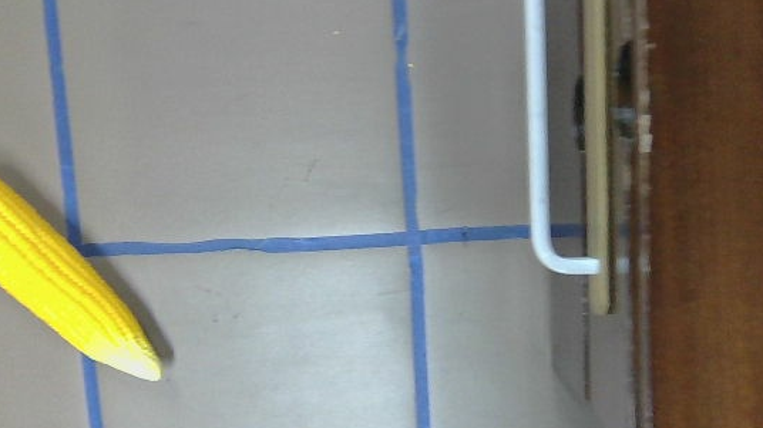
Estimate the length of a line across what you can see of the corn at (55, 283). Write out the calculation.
Physical size ≈ 4.6 cm
Edge pixels: (30, 309), (81, 258)
Apparent size = sqrt((81 - 30)^2 + (309 - 258)^2) = 72 px
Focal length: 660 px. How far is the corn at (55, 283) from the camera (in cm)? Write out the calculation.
Depth = focal length * physical size / apparent size = 660 * 4.6 / 72 = 42.2 cm
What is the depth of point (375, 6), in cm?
45.9
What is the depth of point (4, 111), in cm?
46.6
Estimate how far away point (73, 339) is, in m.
0.44
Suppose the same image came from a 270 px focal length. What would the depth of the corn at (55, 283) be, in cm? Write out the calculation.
Depth = focal length * physical size / apparent size = 270 * 4.6 / 72 = 17.2 cm
